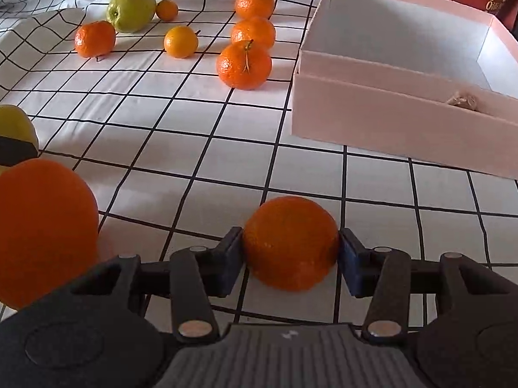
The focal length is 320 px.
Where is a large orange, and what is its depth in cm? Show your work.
Pixel: (290, 236)
Edges: (243, 243), (337, 243)
Apparent size = 337 - 243 = 94 px
Actual size: about 3.7 cm
Distance = focal length * actual size / apparent size = 320 * 3.7 / 94 = 12.6 cm
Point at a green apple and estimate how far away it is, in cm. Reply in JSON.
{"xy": [132, 7], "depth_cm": 30.6}
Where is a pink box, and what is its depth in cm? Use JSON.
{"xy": [385, 54], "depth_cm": 31.4}
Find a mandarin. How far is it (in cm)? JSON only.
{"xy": [254, 2], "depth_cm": 33.4}
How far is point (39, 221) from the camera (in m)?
0.109
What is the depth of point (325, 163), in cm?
21.0
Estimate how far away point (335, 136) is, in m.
0.217
